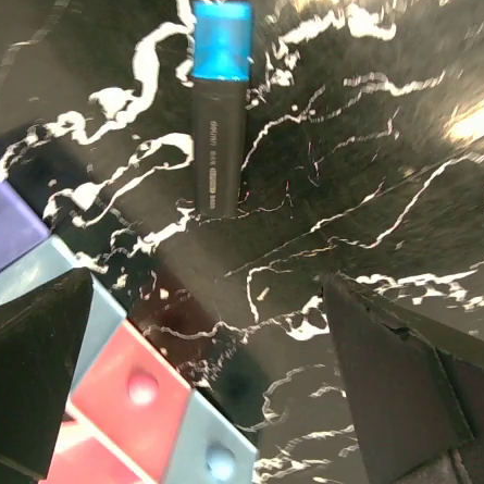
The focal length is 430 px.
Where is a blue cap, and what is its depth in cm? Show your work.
Pixel: (223, 44)
Edge pixels: (195, 40), (251, 41)
Apparent size = √((251 - 195)² + (41 - 40)²) = 56 px
Actual size ≈ 2.6 cm
Distance = focal length × actual size / apparent size = 430 × 2.6 / 56 = 20.0 cm
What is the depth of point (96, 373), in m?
0.24
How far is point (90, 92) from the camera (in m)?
0.23
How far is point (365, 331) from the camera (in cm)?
11.2
